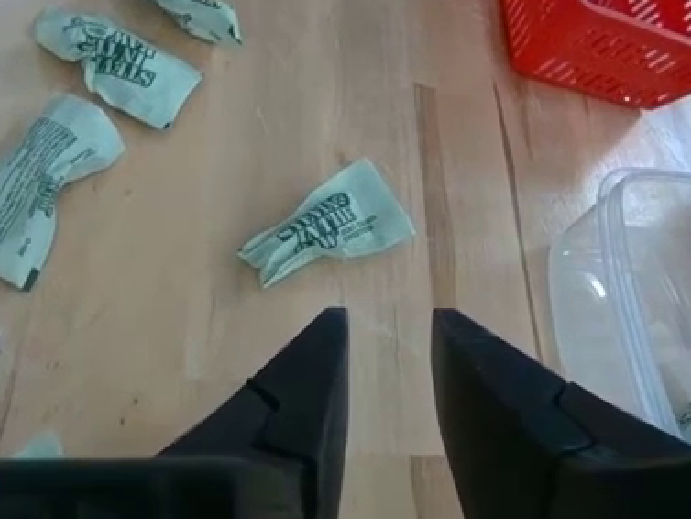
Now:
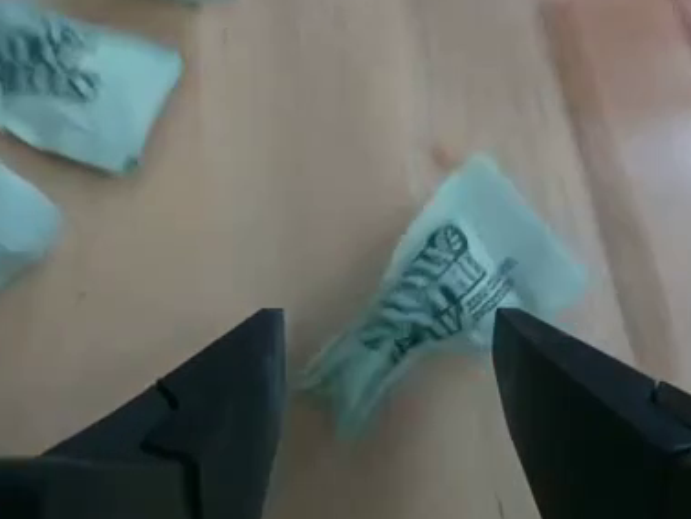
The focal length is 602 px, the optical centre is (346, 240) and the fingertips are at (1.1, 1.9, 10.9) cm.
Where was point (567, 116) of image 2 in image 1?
[420, 152]
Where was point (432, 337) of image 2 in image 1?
[319, 244]
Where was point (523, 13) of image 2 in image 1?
[405, 88]
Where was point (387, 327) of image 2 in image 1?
[293, 231]
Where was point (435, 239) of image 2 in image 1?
[332, 197]
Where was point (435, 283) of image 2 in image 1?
[325, 216]
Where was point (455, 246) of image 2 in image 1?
[341, 202]
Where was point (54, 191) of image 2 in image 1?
[122, 132]
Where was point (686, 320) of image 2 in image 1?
[465, 273]
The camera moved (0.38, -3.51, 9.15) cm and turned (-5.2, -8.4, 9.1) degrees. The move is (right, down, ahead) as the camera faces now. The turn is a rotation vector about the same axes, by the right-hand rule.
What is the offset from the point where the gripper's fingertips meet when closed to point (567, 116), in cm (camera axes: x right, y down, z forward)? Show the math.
Match in image 1: (420, 152)
Lens distortion: small
Without the rotation = (420, 152) rotated by (5.2, 8.4, -9.1) degrees = (494, 74)
Parallax in x = 494 - 567 = -73 px
Pixels from centre = 494 - 346 = 148 px
Depth = (focal length · move right - pixels from centre · move ahead) / parallax = (602 · 0.38 - 148 · 9.15) / (-73) = (228.76 - 1354.2) / (-73) = -1125.44 / (-73) = 15.4 cm
Right of the camera = (x - centre x) · depth / focal length = (567 - 346) · 15.4 / 602 = 5.7 cm
Down from the camera = (y - centre y) · depth / focal length = (116 - 240) · 15.4 / 602 = -3.2 cm
Offset = (right, down, depth) - fingertips = (5.7, -3.2, 15.4) - (1.1, 1.9, 10.9) = (4.6, -5.1, 4.5) cm
Is that point where the fingertips would close? no
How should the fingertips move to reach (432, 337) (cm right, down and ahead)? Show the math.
Match in image 1: (319, 244)
Lens distortion: small
Without the rotation = (319, 244) rotated by (5.2, 8.4, -9.1) degrees = (404, 186)
Parallax in y = 186 - 337 = -151 px
Pixels from centre = 186 - 240 = -54 px
Depth = (focal length · move down - pixels from centre · move ahead) / parallax = (602 · (-3.51) - (-54) · 9.15) / (-151) = (-2113.02 - (-494.1)) / (-151) = -1618.92 / (-151) = 10.7 cm
Right of the camera = (x - centre x) · depth / focal length = (432 - 346) · 10.7 / 602 = 1.5 cm
Down from the camera = (y - centre y) · depth / focal length = (337 - 240) · 10.7 / 602 = 1.7 cm
Offset = (right, down, depth) - fingertips = (1.5, 1.7, 10.7) - (1.1, 1.9, 10.9) = (0.4, -0.2, -0.2) cm
Is that point where the fingertips would close? yes
